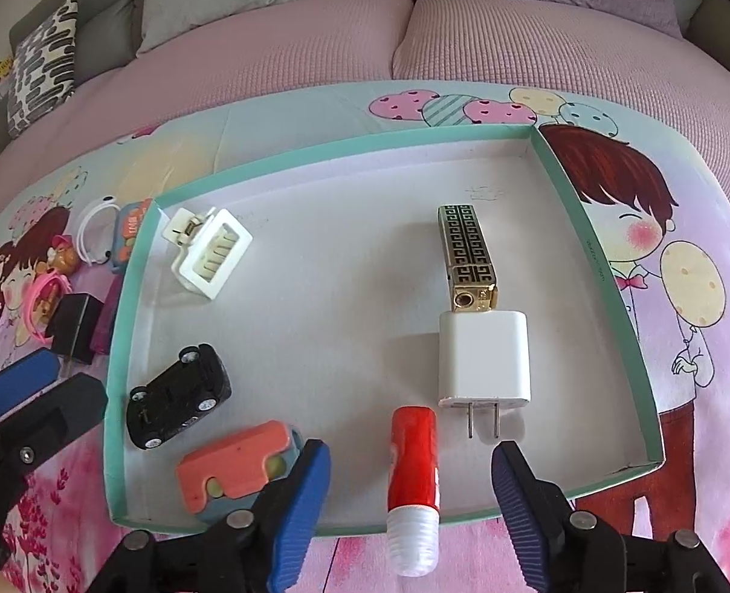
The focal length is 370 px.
Seen from the camera, which is farther off, the pink waffle-textured cover at (394, 35) or point (217, 485)?
[1] the pink waffle-textured cover at (394, 35) [2] point (217, 485)
Answer: 1
How far back from the lens is point (576, 123)?
[1] 9.6cm [2] 44.1cm [3] 26.5cm [4] 16.0cm
Answer: 3
So how far away from us is point (552, 354) in this picture?
[1] 17.4cm [2] 47.6cm [3] 28.8cm
Answer: 1
Which is further off, point (597, 155) or point (237, 403)?
[1] point (237, 403) [2] point (597, 155)
Answer: 2
Between the pink waffle-textured cover at (394, 35) and point (141, 478), what's the distance?
[1] 128.7cm [2] 32.4cm [3] 64.6cm
Answer: 3
how far is it point (217, 485) to point (576, 123)
[1] 14.5cm [2] 37.4cm [3] 9.0cm [4] 23.3cm
Answer: 2
